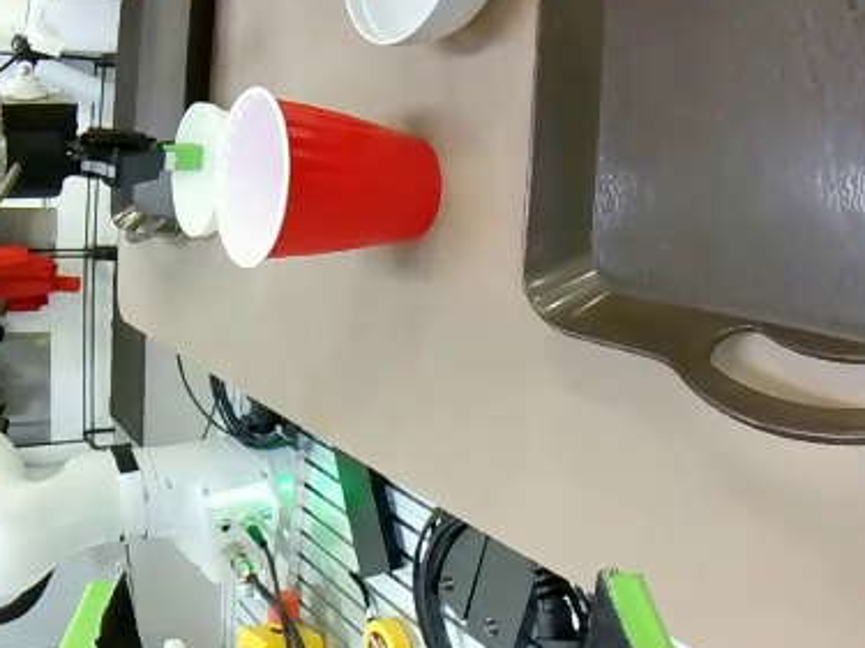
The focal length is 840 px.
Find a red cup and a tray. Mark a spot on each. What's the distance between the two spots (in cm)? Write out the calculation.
Red cup: at (312, 181), depth: about 41.3 cm
Tray: at (820, 24), depth: about 25.3 cm
Gap across the image: about 19.2 cm
Depth gap = 41.3 - 25.3 = 16.0 cm
Total distance = sqrt(gap across the image^2 + depth gap^2) = sqrt(19.2^2 + 16.0^2) = 25.0 cm
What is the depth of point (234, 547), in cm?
97.8
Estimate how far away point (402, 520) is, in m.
0.792
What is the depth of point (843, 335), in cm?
26.0
